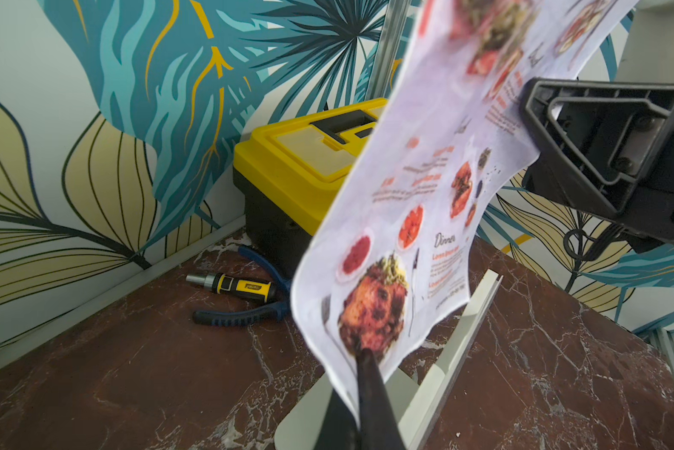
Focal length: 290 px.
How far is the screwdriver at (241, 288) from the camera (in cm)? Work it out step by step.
Real size ≈ 11.8 cm
Endpoints: (186, 279), (275, 294)
Size in pixels = √((275 − 186)² + (294 − 279)²) = 90 px
Depth = focal length × real size / size in pixels = 290 × 11.8 / 90 = 38.0 cm
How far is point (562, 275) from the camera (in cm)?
63.5
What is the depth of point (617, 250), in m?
0.558
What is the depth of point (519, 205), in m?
0.627
